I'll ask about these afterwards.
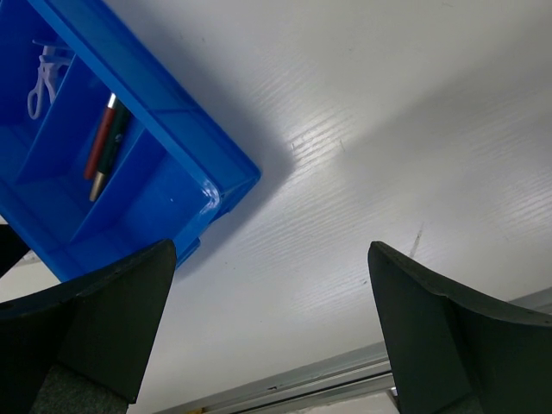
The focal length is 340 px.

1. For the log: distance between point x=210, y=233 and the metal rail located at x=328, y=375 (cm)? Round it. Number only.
19
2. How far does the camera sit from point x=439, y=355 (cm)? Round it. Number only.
8
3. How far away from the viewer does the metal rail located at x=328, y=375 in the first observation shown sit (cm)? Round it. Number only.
35
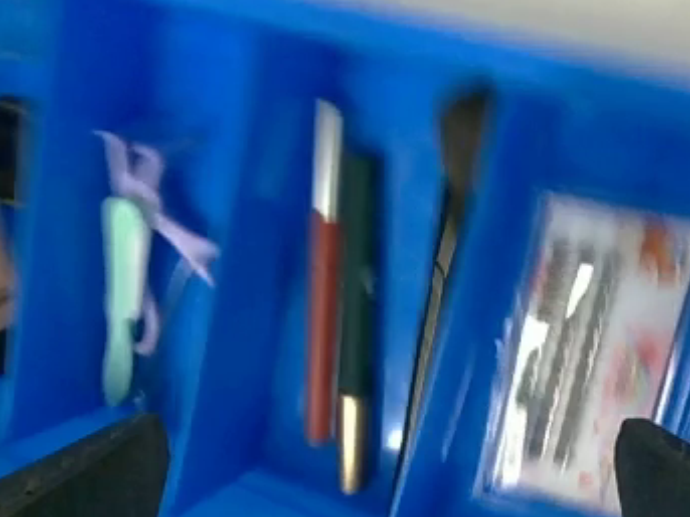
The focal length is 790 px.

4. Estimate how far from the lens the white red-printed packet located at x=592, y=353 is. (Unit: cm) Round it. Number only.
28
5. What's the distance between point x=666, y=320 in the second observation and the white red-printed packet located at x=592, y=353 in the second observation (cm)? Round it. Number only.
3
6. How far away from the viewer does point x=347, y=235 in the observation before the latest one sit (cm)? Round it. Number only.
30
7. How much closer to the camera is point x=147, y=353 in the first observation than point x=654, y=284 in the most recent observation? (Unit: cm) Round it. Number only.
15
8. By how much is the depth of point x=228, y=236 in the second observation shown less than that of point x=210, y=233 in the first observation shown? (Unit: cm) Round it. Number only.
6
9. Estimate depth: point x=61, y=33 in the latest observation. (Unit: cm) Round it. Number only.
30
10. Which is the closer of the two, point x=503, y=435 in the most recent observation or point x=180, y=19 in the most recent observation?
point x=503, y=435 in the most recent observation
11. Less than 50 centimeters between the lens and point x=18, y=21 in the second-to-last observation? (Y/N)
Y
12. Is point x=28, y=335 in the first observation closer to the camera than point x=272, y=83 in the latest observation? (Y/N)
Y
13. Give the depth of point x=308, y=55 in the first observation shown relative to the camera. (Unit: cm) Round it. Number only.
27
